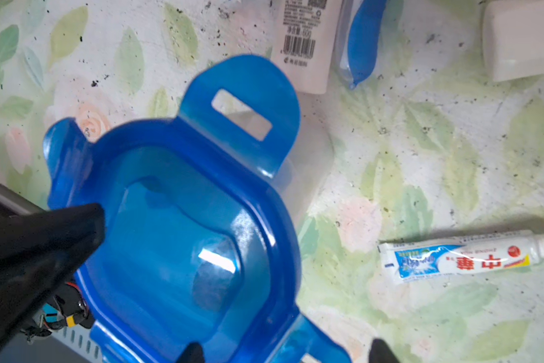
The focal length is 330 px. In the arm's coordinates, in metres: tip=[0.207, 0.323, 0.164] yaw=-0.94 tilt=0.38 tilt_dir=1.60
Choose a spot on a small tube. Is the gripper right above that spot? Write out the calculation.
Small tube: pixel (469, 255)
Spot straight below the gripper: (353, 187)
Gap right in the picture ≈ 0.074 m
Gap up in the picture ≈ -0.028 m
Picture right, in the arm's axes = (cos(yaw), sin(yaw)) = (cos(-0.94), sin(-0.94)) = (0.590, -0.808)
Picture up, in the arm's axes = (-sin(yaw), cos(yaw)) = (0.808, 0.590)
Move = gap right · picture right + gap up · picture up = 0.074 · (0.590, -0.808) + (-0.028) · (0.808, 0.590) = (0.021, -0.076) m
Goal = tip + move = (0.207, 0.323) + (0.021, -0.076) = (0.228, 0.247) m
Length of the move = √(0.021² + (-0.076)²) = 0.079 m
Lined up (within 0.02 m)? 0.079 ≥ 0.02, so no
